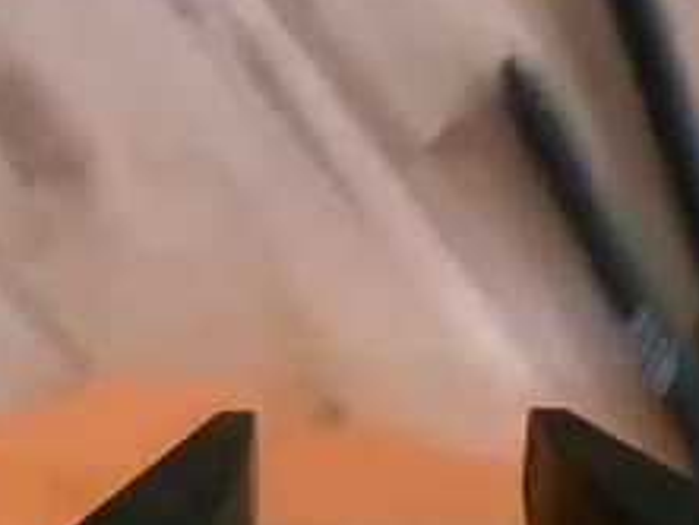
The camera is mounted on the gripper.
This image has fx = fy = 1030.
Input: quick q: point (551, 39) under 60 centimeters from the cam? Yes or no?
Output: Yes.
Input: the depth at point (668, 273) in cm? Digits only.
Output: 24.1
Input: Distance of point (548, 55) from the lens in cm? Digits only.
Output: 23.6
